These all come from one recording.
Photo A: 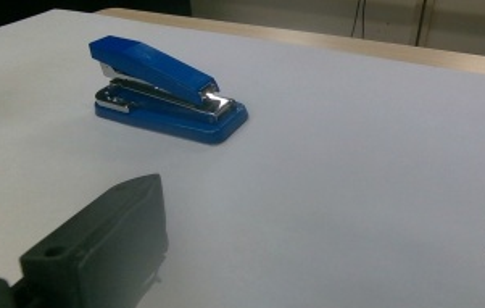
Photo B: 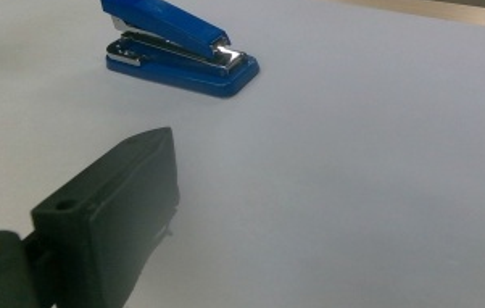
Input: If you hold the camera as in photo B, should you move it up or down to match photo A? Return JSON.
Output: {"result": "up"}
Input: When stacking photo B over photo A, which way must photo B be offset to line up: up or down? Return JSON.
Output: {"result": "down"}
